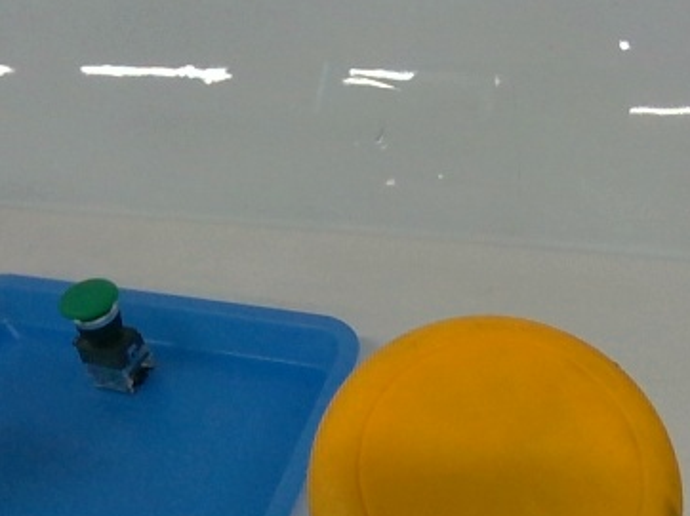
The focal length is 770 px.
real distance the point at column 35, row 235 to the yellow button at column 494, row 492 ... 708 millimeters
real distance the point at column 418, row 368 to the point at column 231, row 328 ... 468 millimeters
real distance the point at column 466, row 507 to the point at column 191, row 252 ... 609 millimeters
